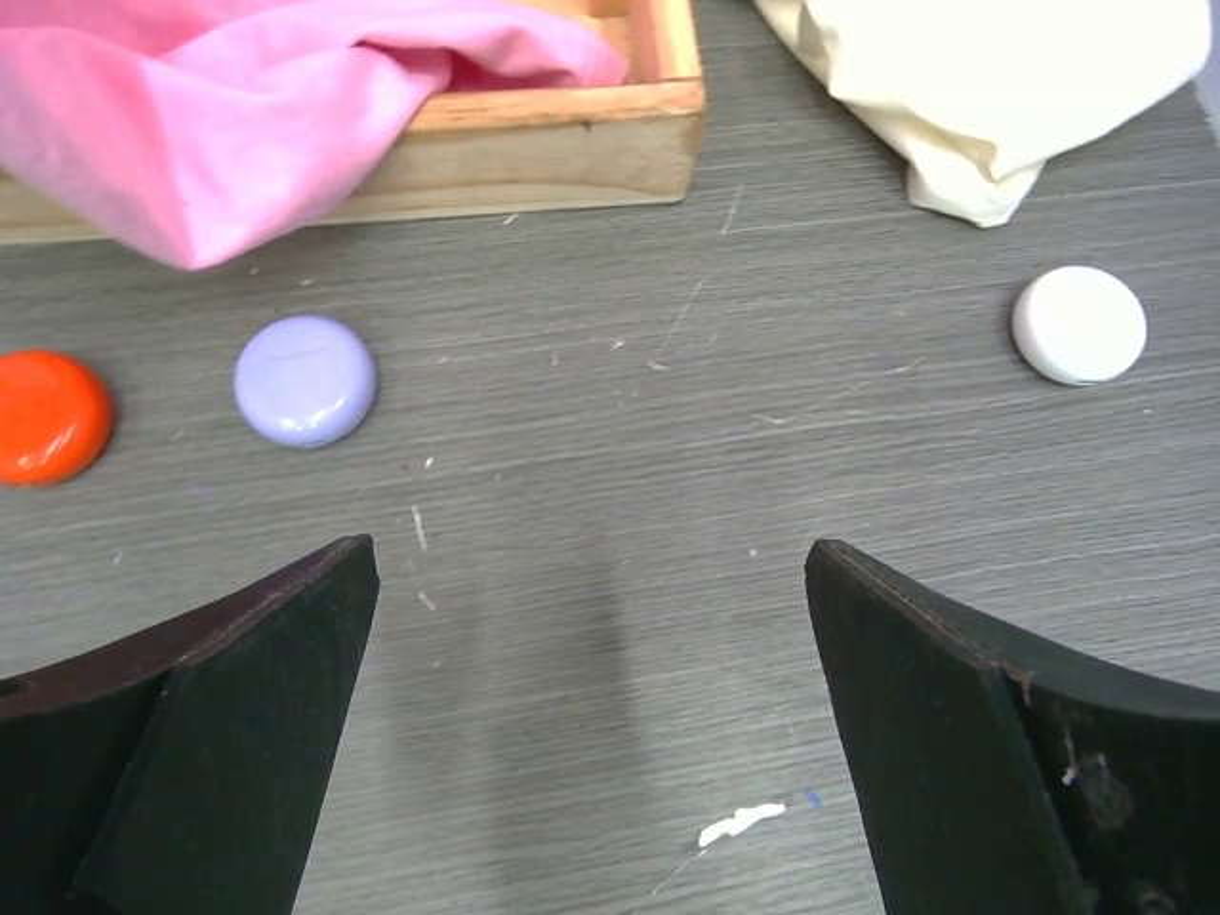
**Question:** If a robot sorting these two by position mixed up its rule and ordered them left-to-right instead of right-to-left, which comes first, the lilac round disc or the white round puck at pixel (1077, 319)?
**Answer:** The lilac round disc.

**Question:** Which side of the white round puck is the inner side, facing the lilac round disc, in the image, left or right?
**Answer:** Left.

